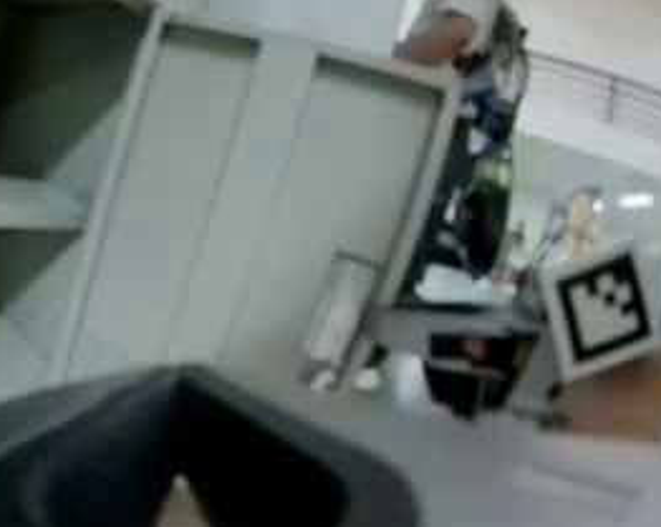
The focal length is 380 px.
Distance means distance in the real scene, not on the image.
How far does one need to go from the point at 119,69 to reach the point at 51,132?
0.427ft

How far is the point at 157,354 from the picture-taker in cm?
31.9

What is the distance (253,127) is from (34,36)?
0.399 metres

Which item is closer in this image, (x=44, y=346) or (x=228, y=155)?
(x=228, y=155)

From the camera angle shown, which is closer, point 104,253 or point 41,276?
point 104,253

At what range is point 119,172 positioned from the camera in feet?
0.936

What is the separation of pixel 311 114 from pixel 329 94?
0.83 inches

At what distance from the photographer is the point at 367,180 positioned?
0.299 metres

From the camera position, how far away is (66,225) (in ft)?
1.030

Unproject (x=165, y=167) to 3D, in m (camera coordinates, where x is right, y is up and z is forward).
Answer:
(-0.135, 0.079, 0.291)

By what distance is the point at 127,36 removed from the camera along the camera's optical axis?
316 millimetres

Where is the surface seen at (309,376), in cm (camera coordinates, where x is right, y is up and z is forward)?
(-1.4, -9.0, 31.5)

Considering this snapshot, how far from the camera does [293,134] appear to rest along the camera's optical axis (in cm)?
28.6

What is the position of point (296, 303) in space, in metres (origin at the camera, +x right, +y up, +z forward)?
(-0.026, -0.032, 0.313)

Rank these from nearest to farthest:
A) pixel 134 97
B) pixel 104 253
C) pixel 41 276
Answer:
pixel 134 97, pixel 104 253, pixel 41 276

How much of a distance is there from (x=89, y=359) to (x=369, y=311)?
0.265 m

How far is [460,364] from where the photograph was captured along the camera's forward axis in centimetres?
27.2

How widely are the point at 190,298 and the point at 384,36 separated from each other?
0.669m

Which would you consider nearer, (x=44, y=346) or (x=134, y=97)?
(x=134, y=97)

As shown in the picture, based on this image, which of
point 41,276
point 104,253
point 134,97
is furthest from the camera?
point 41,276

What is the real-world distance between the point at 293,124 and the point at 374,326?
162 millimetres

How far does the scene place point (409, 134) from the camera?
0.294m

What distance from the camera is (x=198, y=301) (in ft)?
1.018
